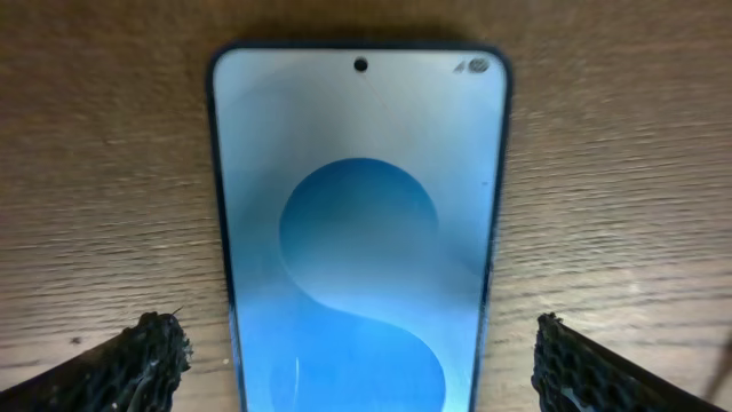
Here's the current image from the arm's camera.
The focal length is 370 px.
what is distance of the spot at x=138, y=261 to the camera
11.1 cm.
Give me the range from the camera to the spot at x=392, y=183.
10.2 cm.
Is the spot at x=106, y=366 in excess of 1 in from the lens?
Yes.
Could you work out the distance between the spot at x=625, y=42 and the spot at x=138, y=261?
15.3 cm.
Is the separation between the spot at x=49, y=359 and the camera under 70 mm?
No.
